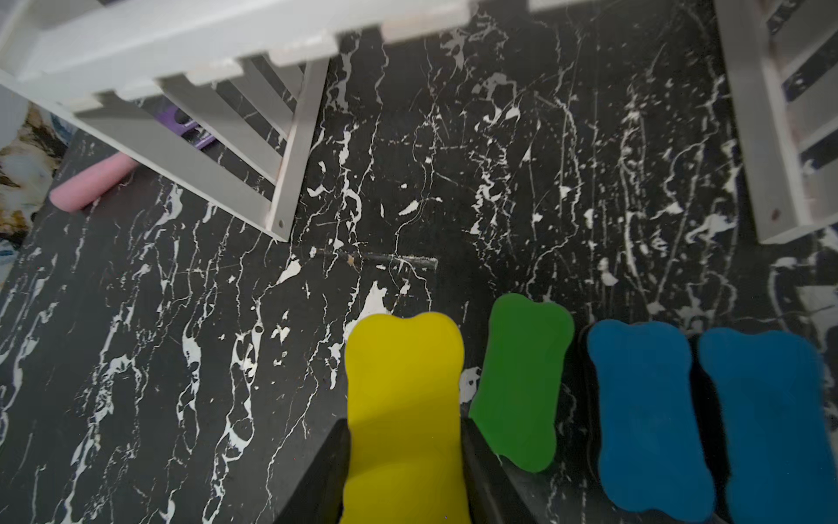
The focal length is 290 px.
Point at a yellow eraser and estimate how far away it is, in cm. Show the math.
Location: (404, 408)
Edge pixels: (347, 418), (460, 418)
Apparent size = 460 - 347 = 113 px
Physical size ≈ 3.2 cm
Depth = focal length · physical size / apparent size = 290 · 3.2 / 113 = 8.2 cm
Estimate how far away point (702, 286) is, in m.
0.144
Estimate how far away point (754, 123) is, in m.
0.146
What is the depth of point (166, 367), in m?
0.234
